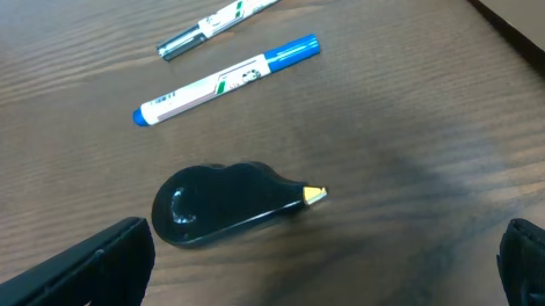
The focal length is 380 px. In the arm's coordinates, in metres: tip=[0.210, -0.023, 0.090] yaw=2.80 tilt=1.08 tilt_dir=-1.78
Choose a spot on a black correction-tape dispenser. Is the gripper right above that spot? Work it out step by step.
Black correction-tape dispenser: at (216, 199)
Spot straight below the gripper: (368, 298)
Gap right in the image ≈ -0.078 m
Gap up in the image ≈ 0.047 m
Image right, in the arm's axes = (cos(yaw), sin(yaw)) = (cos(2.80), sin(2.80)) = (-0.942, 0.335)
Image up, in the arm's axes = (-sin(yaw), cos(yaw)) = (-0.335, -0.942)
Move = gap right · image right + gap up · image up = -0.078 · (-0.942, 0.335) + 0.047 · (-0.335, -0.942) = (0.058, -0.070) m
Goal = tip + move = (0.210, -0.023) + (0.058, -0.070) = (0.268, -0.093) m
Length of the move = √(0.058² + (-0.070)²) = 0.091 m
Lined up (within 0.02 m)? 0.091 ≥ 0.02, so no
